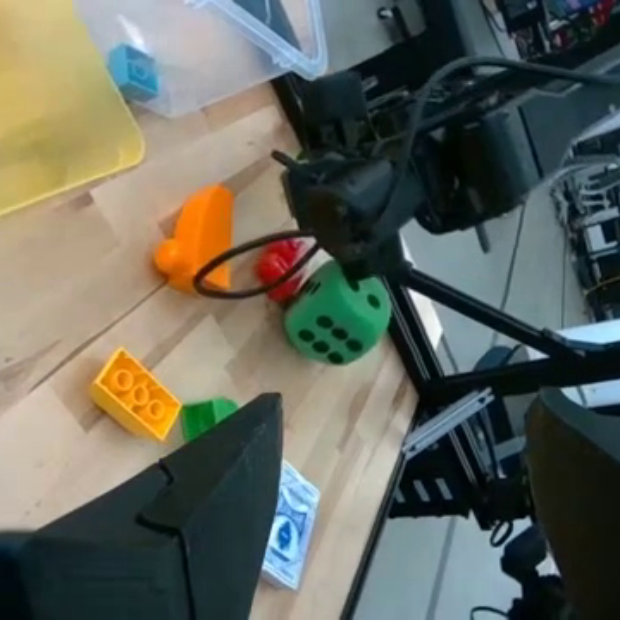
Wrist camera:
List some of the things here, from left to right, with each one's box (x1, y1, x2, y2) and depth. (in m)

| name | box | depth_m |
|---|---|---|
| orange toy brick | [90, 348, 181, 441] | 0.366 |
| blue toy block | [108, 43, 160, 102] | 0.415 |
| orange plastic toy | [153, 184, 232, 294] | 0.445 |
| green dice | [284, 262, 391, 365] | 0.522 |

